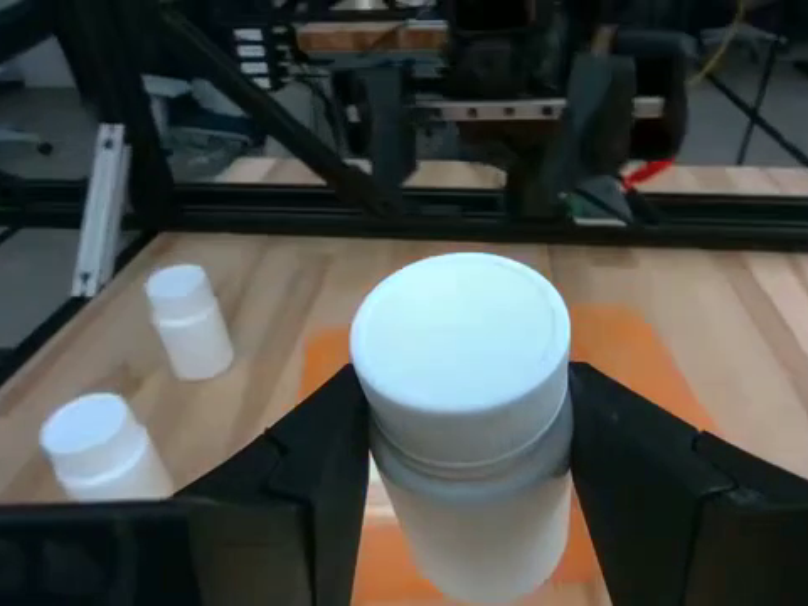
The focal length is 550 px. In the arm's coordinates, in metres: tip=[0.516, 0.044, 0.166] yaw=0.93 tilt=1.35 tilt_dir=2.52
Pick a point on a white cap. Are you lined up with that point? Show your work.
White cap: pixel (460, 334)
Going straight down, the gripper lands at: (477, 393)
Error right in the image ≈ -0.003 m
Error up in the image ≈ 0.002 m
Image right, in the arm's axes = (cos(yaw), sin(yaw)) = (cos(0.93), sin(0.93)) = (0.598, 0.802)
Image up, in the arm's axes = (-sin(yaw), cos(yaw)) = (-0.802, 0.598)
Move = error right × image right + error up × image up = -0.003 × (0.598, 0.802) + 0.002 × (-0.802, 0.598) = (-0.003, -0.001) m
New position = tip + move = (0.516, 0.044) + (-0.003, -0.001) = (0.513, 0.043) m
Length of the move = √((-0.003)² + (-0.001)²) = 0.003 m
Lined up (within 0.02 m)? 0.003 < 0.02, so yes
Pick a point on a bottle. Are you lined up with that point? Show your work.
Bottle: pixel (187, 317)
Going straight down, the gripper lands at: (477, 393)
Error right in the image ≈ -0.165 m
Error up in the image ≈ 0.193 m
Image right, in the arm's axes = (cos(yaw), sin(yaw)) = (cos(0.93), sin(0.93)) = (0.598, 0.802)
Image up, in the arm's axes = (-sin(yaw), cos(yaw)) = (-0.802, 0.598)
Move = error right × image right + error up × image up = -0.165 × (0.598, 0.802) + 0.193 × (-0.802, 0.598) = (-0.253, -0.017) m
New position = tip + move = (0.516, 0.044) + (-0.253, -0.017) = (0.263, 0.027) m
Length of the move = √((-0.253)² + (-0.017)²) = 0.254 m
Lined up (within 0.02 m)? 0.254 ≥ 0.02, so no
